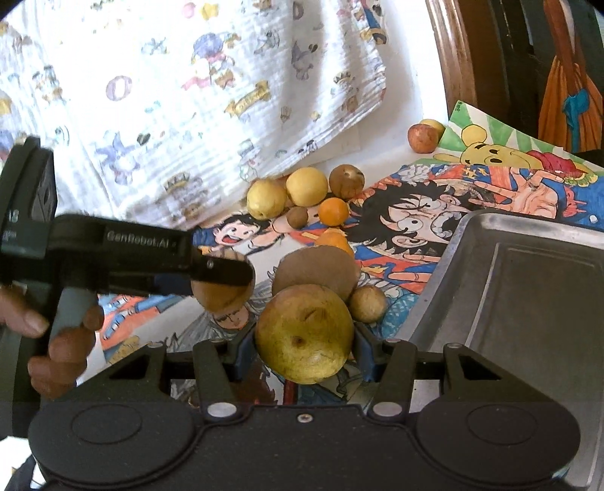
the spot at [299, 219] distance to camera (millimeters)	335
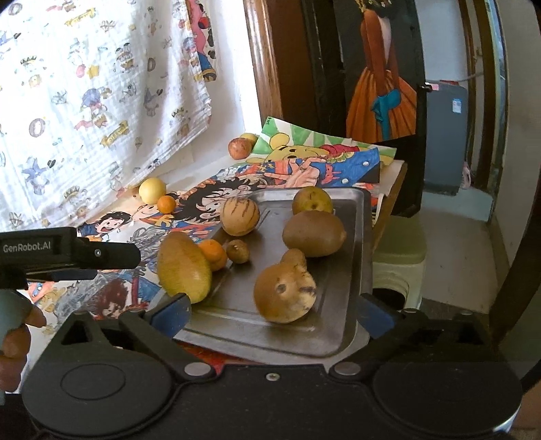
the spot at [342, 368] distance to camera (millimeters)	54
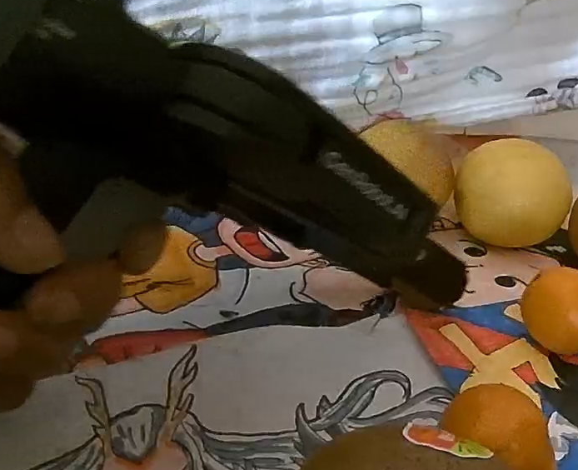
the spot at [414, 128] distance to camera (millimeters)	299
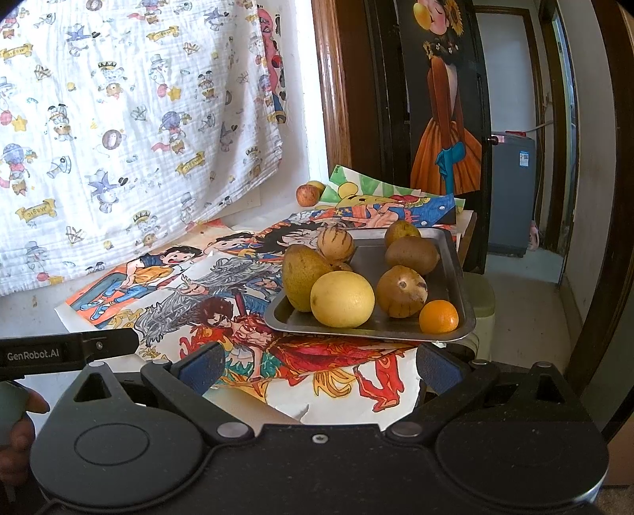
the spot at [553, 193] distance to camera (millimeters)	1761
